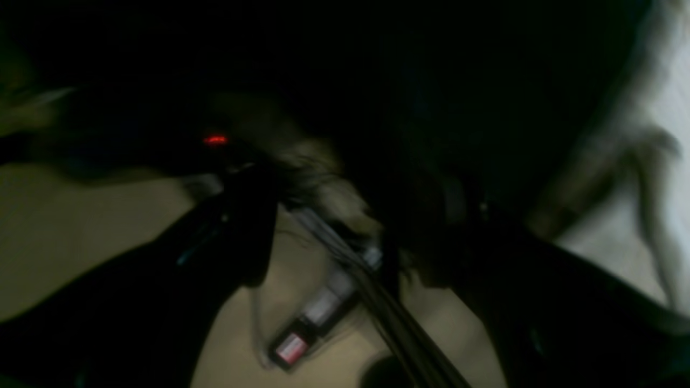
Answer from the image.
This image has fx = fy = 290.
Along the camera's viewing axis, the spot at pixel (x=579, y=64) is 152 mm out.
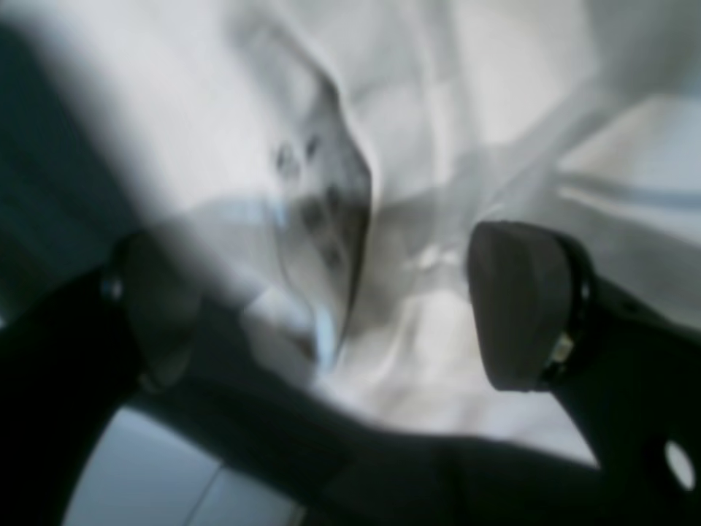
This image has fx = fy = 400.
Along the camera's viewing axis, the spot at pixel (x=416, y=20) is 94 mm out.
